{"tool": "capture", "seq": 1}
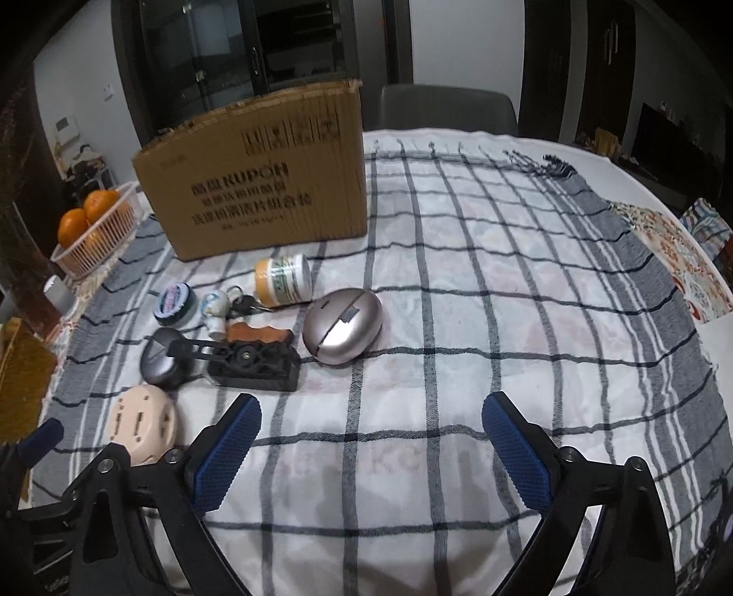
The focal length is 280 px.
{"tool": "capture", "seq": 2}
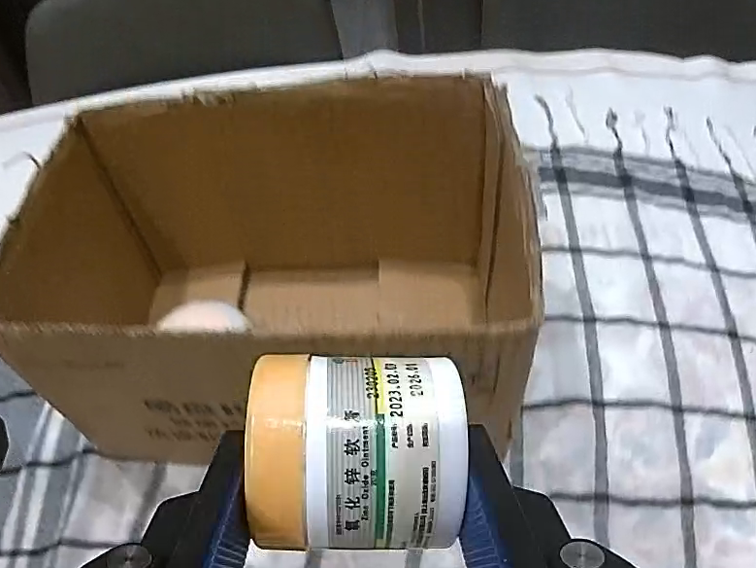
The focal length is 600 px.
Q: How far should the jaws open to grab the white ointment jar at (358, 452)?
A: The white ointment jar at (358, 452): about 0.039 metres.
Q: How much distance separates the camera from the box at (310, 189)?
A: Estimated at 0.336 metres.
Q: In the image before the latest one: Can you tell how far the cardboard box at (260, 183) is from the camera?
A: I'd estimate 0.217 metres.
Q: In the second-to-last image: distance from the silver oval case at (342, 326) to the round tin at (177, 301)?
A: Approximately 0.172 metres.
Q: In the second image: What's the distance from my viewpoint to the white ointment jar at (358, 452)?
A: Close to 0.099 metres.
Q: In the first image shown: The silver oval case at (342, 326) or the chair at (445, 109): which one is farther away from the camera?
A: The chair, by depth.
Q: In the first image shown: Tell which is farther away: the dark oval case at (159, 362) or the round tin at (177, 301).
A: That would be the round tin.
